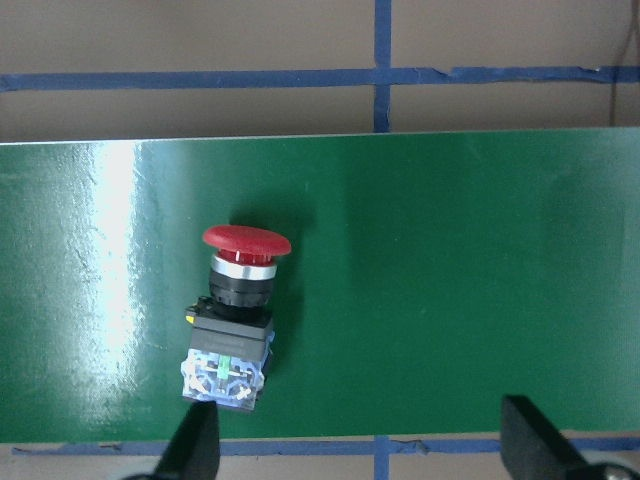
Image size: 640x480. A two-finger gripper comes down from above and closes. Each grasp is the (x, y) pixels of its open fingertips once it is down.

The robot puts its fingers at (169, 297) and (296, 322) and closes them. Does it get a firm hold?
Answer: Yes

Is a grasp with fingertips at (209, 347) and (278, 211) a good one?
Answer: No

